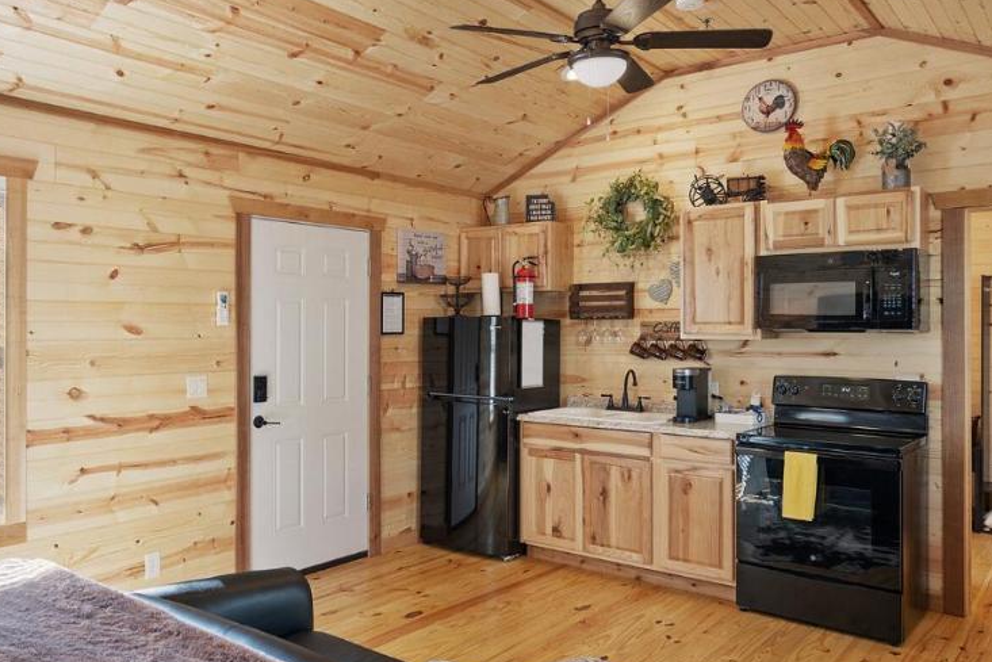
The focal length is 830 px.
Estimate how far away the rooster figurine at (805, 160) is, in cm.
434.4
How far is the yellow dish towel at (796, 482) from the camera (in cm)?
395.3
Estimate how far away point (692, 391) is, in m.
4.66
